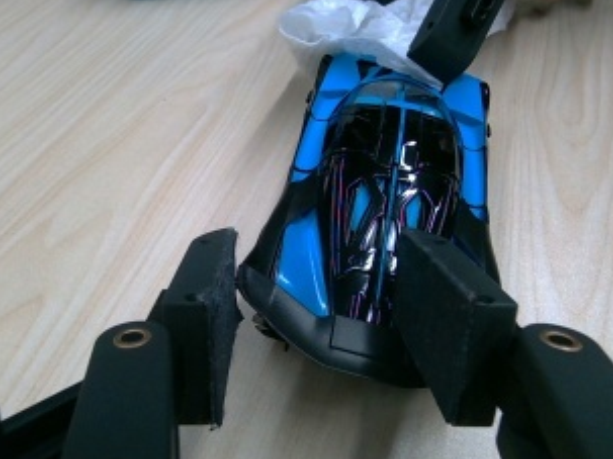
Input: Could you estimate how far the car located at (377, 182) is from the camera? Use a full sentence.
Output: In camera coordinates, the car located at (377, 182) has a depth of 0.115 m.
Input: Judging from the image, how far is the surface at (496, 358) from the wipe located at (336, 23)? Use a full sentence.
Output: Taking depth into account, the surface at (496, 358) and the wipe located at (336, 23) are 0.138 m apart.
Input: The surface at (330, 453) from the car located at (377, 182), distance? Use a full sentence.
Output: From the surface at (330, 453) to the car located at (377, 182) it is 0.072 m.
